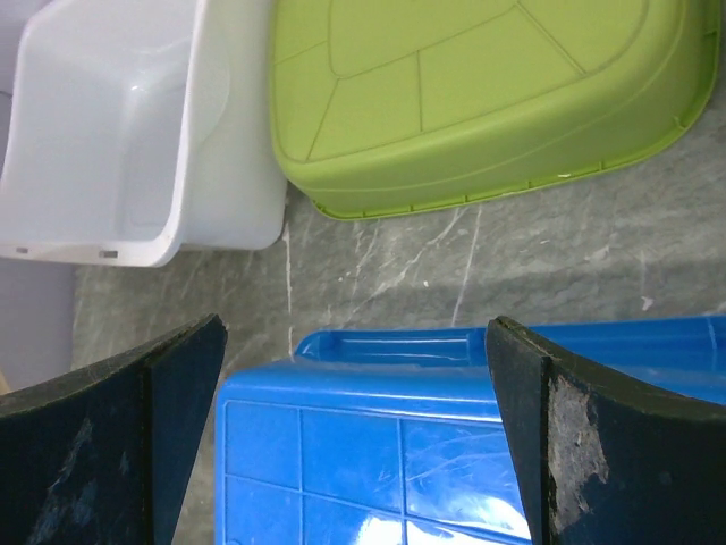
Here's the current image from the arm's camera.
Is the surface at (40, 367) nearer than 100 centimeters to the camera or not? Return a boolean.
true
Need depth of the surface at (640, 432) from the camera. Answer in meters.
0.069 meters
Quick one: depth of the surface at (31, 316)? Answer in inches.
28.3 inches
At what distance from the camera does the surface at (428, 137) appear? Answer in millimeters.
309 millimeters
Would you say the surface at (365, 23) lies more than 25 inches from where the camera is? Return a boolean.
false
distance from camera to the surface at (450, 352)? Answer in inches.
14.1 inches
